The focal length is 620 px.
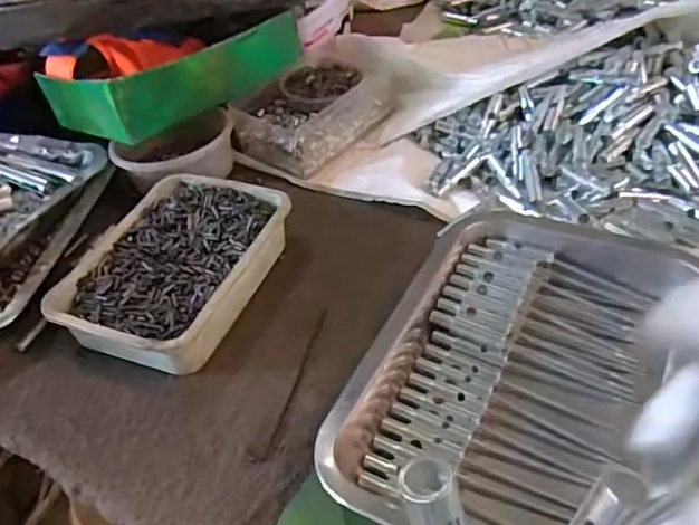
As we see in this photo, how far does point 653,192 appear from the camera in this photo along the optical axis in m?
0.507

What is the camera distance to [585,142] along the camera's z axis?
525mm

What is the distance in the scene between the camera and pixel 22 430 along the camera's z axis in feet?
1.331

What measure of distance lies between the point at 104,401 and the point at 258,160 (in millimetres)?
281

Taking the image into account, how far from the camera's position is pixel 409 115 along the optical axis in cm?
59.8

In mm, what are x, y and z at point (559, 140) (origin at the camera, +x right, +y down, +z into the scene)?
(180, -104, 529)

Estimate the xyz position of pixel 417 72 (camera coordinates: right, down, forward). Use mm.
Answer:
(67, -188, 611)

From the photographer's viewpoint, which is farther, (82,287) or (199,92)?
(199,92)

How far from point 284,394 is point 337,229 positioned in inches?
6.63

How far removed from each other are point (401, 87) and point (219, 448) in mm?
404

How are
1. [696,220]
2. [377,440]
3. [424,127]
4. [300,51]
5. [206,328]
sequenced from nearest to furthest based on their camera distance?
[377,440] → [206,328] → [696,220] → [424,127] → [300,51]

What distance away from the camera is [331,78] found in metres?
0.614

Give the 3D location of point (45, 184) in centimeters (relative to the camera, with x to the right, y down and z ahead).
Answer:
(-27.6, -7.0, 56.3)

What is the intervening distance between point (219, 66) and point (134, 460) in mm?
363

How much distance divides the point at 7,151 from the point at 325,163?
0.299m

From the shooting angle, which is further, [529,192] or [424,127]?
[424,127]

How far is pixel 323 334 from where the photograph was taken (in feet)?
1.501

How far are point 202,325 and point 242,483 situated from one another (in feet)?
0.358

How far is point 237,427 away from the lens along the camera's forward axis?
39.7 cm

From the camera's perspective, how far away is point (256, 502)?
360 mm

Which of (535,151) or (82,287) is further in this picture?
(535,151)

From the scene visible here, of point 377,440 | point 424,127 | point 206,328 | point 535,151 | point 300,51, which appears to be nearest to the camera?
point 377,440

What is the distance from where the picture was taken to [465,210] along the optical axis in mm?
523
